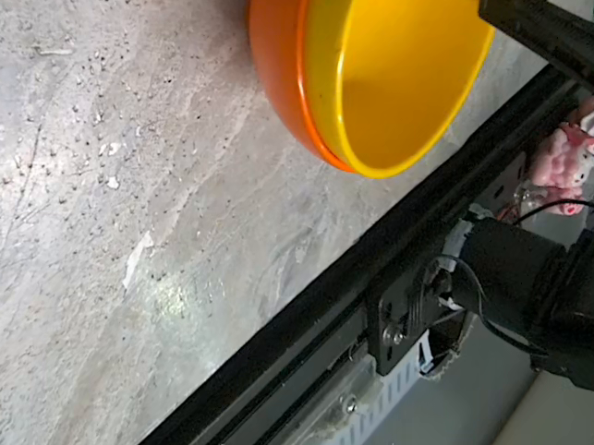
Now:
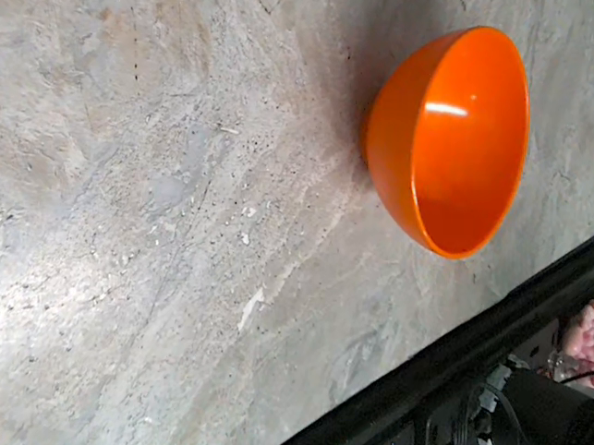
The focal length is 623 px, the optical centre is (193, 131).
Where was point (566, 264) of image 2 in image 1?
[531, 88]
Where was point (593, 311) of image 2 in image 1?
[563, 134]
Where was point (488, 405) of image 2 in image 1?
[447, 266]
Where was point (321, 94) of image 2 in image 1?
out of view
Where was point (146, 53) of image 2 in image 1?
out of view
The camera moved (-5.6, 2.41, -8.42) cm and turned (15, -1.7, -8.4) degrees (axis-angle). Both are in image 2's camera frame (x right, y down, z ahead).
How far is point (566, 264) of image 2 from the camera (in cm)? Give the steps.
Same point in image 1: (531, 88)
Lens distortion: small, but non-square pixels can throw off triangulation
Estimated depth ~ 58.0 cm
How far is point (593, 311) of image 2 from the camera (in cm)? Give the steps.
Same point in image 1: (563, 134)
Lens distortion: small, but non-square pixels can throw off triangulation
Estimated depth ~ 54.3 cm
